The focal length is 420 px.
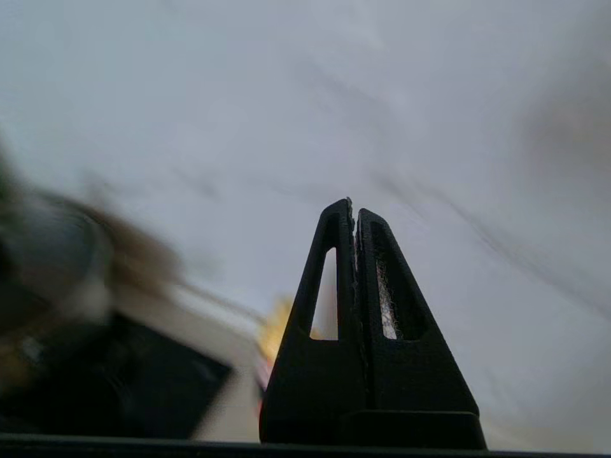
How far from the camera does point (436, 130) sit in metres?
0.36

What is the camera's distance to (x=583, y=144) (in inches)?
12.56

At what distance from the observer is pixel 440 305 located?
18.17 inches

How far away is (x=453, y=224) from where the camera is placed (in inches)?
15.91

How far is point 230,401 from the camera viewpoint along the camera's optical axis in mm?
525

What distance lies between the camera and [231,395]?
532 millimetres

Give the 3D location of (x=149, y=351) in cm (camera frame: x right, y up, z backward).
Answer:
(-21.6, -16.9, -56.8)

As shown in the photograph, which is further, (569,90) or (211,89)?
(211,89)

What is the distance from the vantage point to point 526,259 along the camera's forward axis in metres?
0.39

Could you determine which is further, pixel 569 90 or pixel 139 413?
pixel 139 413

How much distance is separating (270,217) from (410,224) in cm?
15.8

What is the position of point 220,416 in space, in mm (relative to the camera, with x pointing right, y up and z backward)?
(-105, -233, -507)

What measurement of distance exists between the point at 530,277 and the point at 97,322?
0.53 m

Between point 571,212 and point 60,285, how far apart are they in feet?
1.85

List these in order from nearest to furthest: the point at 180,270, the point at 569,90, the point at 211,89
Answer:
1. the point at 569,90
2. the point at 211,89
3. the point at 180,270

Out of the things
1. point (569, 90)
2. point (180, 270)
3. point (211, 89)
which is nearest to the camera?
point (569, 90)

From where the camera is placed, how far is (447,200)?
0.39 meters

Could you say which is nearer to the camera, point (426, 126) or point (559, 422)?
point (426, 126)

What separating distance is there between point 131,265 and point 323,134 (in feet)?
1.23

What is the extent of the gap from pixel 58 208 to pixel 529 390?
0.66 metres

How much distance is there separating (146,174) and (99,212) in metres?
0.12

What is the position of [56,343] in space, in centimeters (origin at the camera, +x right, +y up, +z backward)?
(-29.6, -13.6, -48.8)

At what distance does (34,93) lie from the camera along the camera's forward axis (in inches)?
19.39
